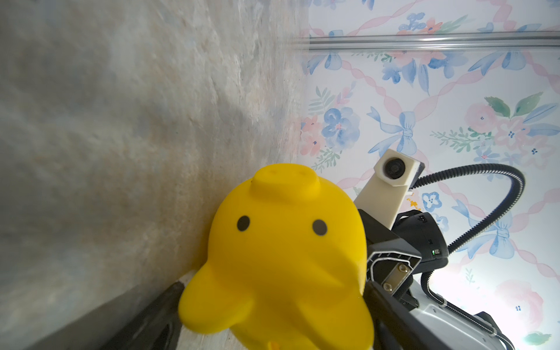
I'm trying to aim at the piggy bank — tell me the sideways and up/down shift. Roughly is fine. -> Right: 0 cm, then up: 2 cm
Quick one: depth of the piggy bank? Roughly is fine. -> 7 cm
